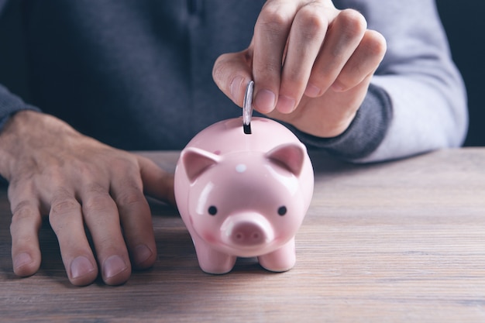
What is the depth value of the piggy bank @ (244, 194)?
(a) 0.217 meters
(b) 0.432 meters
(c) 0.109 meters
(b) 0.432 meters

Give me the range from the camera to the silver coin @ (248, 108).
(a) 0.481 meters
(b) 0.316 meters
(a) 0.481 meters

So how far away from us is the piggy bank snout @ (247, 230) in this picture?
(a) 0.632 meters
(b) 0.427 meters
(b) 0.427 meters

